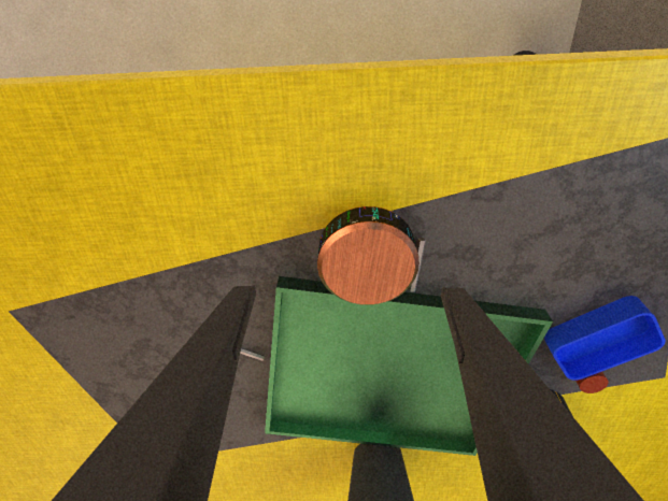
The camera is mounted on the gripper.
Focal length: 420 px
Answer this for the image: the cup at pixel x=379, y=477 closer to the camera than the can at pixel x=367, y=256? Reply YES or NO.
NO.

how much deeper in the frame is the cap at pixel x=593, y=383 than pixel x=369, y=140
Approx. 11.5 cm.

Please report the distance between the lens and the tray at pixel x=377, y=368.
Approx. 45.9 cm.

Pixel x=94, y=6 vs pixel x=451, y=208, which is nearer the lens?
Pixel x=451, y=208.

Straight-line distance, the can at pixel x=367, y=256 to the tray at pixel x=377, y=368?
Approx. 17.4 cm.

Check whether pixel x=657, y=420 lies at a greater depth than pixel x=300, y=75. Reply YES or NO.
YES.

Are the camera and pixel x=586, y=175 separated by more than 80 cm? Reply YES or NO.
NO.

